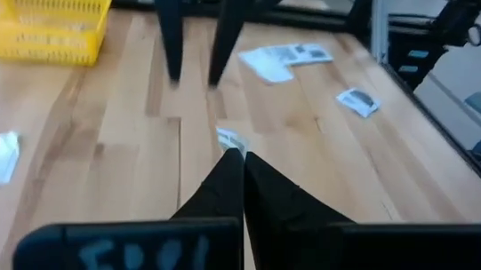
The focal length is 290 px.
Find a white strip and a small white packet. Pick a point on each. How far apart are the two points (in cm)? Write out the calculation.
White strip: at (1, 159), depth ≈ 26.6 cm
Small white packet: at (228, 138), depth ≈ 33.1 cm
Offset in the image plane ≈ 21.4 cm
Depth offset = 33.1 − 26.6 = 6.5 cm
Distance = √(offset in the image plane² + depth offset²) = √(21.4² + 6.5²) = 22.4 cm
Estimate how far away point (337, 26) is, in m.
0.599
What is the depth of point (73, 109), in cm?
32.7
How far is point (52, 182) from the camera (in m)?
0.257
